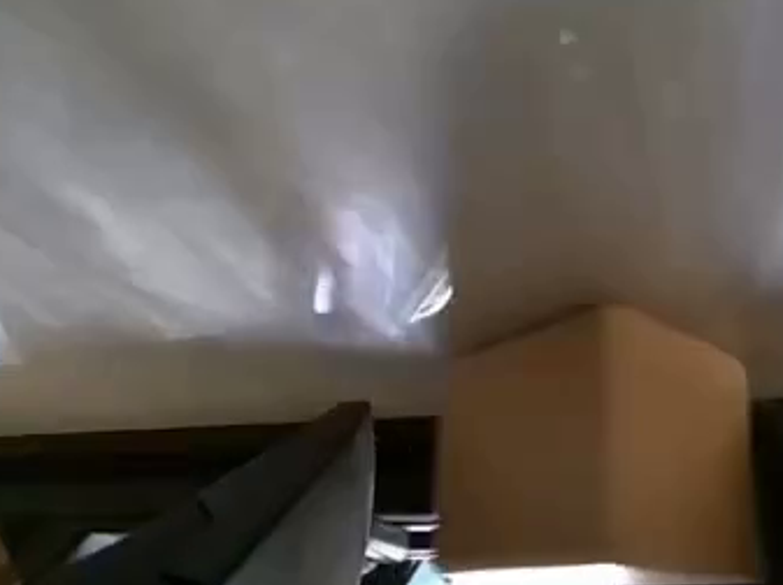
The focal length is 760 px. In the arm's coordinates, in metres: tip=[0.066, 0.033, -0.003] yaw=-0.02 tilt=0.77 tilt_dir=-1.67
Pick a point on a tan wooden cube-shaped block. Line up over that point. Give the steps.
Tan wooden cube-shaped block: at (591, 442)
Where the gripper would land: (555, 387)
Offset right in the image ≈ 0.003 m
Offset up in the image ≈ 0.023 m, after correcting for the viewing angle (in raw pixels, the point is below the landing spot)
Image right, in the arm's axes = (cos(yaw), sin(yaw)) = (cos(-0.02), sin(-0.02)) = (1.000, -0.020)
Image up, in the arm's axes = (-sin(yaw), cos(yaw)) = (0.020, 1.000)
Move = offset right × image right + offset up × image up = 0.003 × (1.000, -0.020) + 0.023 × (0.020, 1.000) = (0.003, 0.023) m
Target = tip + move = (0.066, 0.033) + (0.003, 0.023) = (0.069, 0.056) m
Distance to move = √(0.003² + 0.023²) = 0.023 m
Lined up to begin with (within 0.02 m)? 0.023 ≥ 0.02, so no
